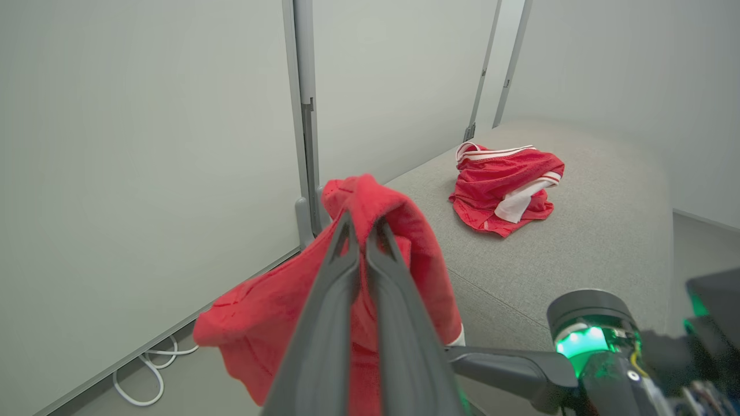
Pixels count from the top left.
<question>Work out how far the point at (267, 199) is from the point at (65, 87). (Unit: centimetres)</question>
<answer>41 cm.</answer>
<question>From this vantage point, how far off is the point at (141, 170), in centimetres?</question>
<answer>47 cm.</answer>
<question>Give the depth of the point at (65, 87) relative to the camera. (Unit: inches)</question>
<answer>14 in.</answer>
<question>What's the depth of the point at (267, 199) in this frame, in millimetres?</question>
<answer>699 mm.</answer>
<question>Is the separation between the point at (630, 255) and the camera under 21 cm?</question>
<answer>No.</answer>
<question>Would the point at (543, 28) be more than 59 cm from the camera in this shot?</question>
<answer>Yes.</answer>
